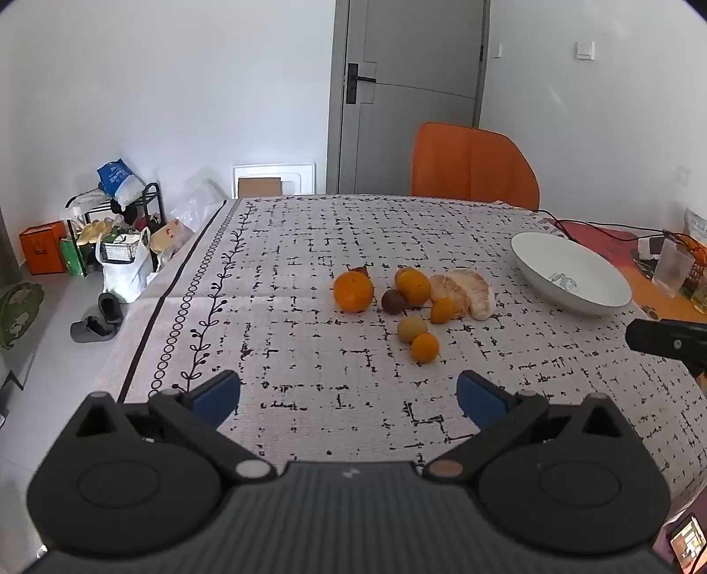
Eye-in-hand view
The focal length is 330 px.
camera range to the spot at (x=418, y=219) = 0.561 metres.
farther one between the spot at (x=315, y=474) and the spot at (x=173, y=169) = The spot at (x=173, y=169).
more distant: the spot at (x=444, y=461) or the spot at (x=482, y=45) = The spot at (x=482, y=45).
the spot at (x=97, y=361) observed depth = 1.140 metres.
